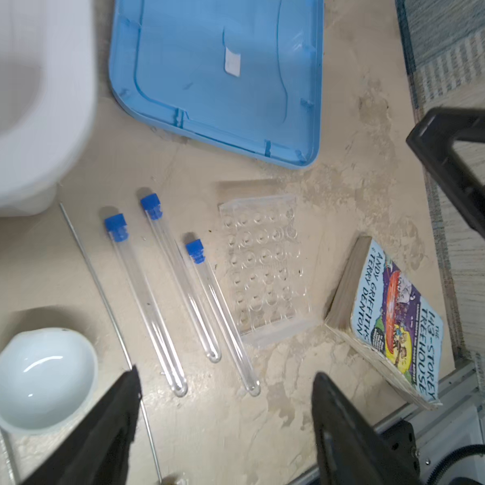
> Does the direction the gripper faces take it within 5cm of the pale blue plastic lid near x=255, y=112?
no
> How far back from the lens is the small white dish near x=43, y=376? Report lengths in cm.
Maybe 19.6cm.
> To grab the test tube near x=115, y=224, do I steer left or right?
For the test tube near x=115, y=224, it's left.
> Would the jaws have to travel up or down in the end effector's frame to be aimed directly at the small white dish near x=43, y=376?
It's down in the gripper's frame.
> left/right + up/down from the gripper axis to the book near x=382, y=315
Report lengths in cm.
The gripper should go 20.3cm to the right and 15.4cm down.
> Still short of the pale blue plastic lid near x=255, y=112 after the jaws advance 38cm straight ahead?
no
